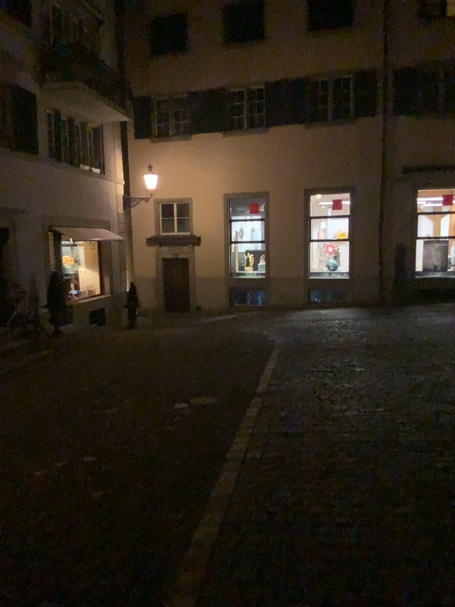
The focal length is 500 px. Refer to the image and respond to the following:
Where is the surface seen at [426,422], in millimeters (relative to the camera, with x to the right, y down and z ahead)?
(1879, 1176, 4730)

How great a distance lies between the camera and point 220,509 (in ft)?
10.6

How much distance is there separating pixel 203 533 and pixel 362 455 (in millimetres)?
1631

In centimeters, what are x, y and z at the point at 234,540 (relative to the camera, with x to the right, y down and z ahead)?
(5, 138, 286)

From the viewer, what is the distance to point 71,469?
12.7 ft

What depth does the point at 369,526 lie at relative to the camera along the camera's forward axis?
2938mm

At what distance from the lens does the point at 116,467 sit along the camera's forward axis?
3926mm

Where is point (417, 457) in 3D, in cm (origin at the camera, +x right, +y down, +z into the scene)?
(149, 126, 394)

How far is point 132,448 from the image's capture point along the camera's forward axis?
4.31 metres

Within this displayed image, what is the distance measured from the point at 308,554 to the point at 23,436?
9.49 ft

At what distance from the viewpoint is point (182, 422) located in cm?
498

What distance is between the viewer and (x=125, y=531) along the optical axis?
2994mm

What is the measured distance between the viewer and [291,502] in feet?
10.8

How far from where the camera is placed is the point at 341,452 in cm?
410
